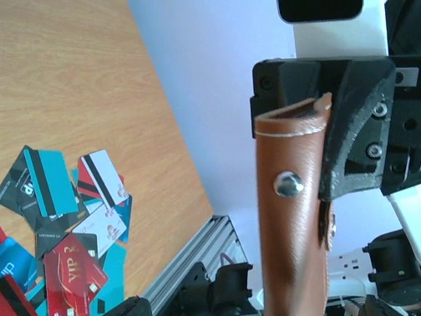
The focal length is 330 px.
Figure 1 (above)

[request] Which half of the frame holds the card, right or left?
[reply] Left
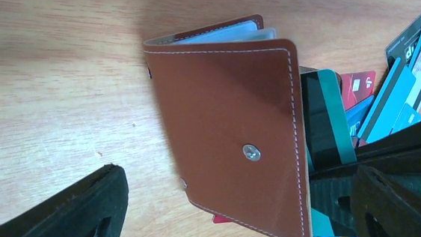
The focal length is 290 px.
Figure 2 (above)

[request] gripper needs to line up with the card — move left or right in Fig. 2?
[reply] Right
